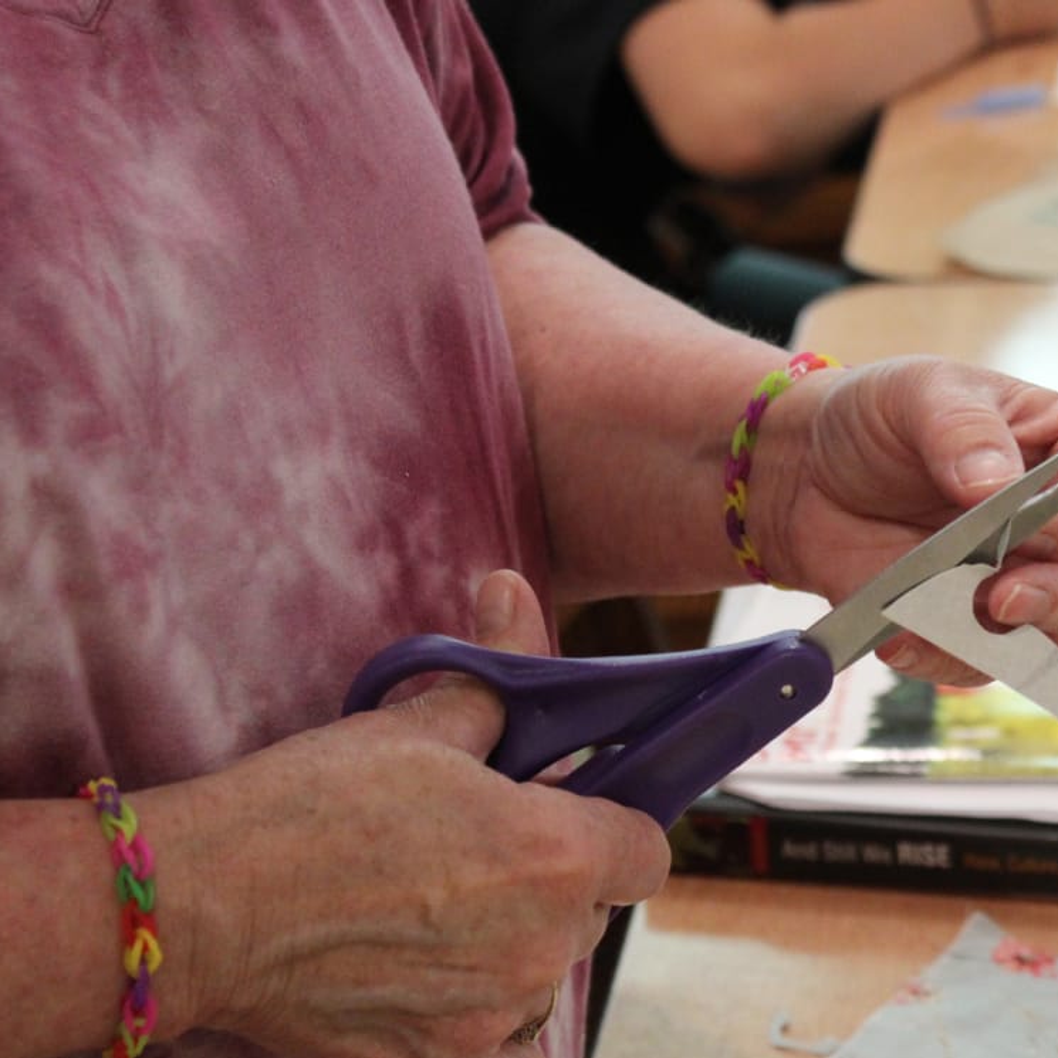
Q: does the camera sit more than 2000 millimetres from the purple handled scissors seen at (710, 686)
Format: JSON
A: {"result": false}
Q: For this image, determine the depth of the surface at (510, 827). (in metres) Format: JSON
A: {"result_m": 0.720}
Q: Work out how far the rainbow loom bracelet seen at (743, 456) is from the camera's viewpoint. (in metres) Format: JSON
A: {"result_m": 0.890}
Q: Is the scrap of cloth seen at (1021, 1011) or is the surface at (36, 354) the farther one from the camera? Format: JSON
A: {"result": "scrap of cloth seen at (1021, 1011)"}
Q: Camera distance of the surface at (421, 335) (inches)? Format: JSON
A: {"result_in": 31.6}
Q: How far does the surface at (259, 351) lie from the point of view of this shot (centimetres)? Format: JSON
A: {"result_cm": 74.3}
